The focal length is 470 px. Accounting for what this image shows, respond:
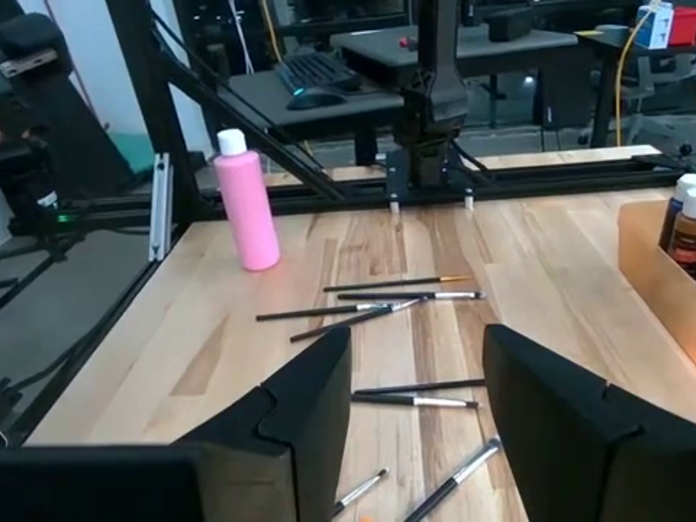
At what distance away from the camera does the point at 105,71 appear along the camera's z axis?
329.2cm

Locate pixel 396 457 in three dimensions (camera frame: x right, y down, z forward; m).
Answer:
(0.035, 0.140, 0.331)

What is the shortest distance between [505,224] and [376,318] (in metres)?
0.249

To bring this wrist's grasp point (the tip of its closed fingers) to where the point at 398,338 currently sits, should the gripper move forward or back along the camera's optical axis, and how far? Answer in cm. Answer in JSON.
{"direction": "forward", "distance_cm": 33.3}

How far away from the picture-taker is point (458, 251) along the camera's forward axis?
0.563m

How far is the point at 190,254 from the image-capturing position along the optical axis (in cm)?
63.7

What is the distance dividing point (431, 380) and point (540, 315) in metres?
0.136

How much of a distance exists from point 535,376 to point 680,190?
18.37 inches

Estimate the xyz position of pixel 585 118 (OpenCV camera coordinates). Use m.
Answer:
(1.675, -1.010, 3.190)

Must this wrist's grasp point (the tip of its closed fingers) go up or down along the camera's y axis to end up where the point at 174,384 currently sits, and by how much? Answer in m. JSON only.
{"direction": "down", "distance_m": 0.091}

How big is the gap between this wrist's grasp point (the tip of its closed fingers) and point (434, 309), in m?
0.371

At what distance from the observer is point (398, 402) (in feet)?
1.220

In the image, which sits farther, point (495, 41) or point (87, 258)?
point (495, 41)

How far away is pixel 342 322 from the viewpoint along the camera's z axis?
46.7 centimetres

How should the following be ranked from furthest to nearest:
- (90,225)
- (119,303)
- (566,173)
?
(90,225), (566,173), (119,303)

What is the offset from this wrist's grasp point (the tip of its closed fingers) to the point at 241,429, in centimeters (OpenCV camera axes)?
(-3.2, 0.3, -4.7)

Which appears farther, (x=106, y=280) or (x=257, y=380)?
(x=106, y=280)

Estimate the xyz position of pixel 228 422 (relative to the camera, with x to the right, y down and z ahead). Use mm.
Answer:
(-16, 21, 63)

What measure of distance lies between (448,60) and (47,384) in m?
0.556

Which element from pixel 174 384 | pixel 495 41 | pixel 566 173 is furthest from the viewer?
pixel 495 41

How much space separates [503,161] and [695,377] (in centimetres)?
51.2

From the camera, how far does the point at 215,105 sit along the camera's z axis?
24.99 inches

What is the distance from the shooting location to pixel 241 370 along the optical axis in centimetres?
42.9

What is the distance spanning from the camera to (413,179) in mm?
692

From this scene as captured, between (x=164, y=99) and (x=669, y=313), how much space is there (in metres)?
0.631

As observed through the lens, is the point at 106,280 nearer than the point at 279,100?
Yes

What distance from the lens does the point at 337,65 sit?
1.197m
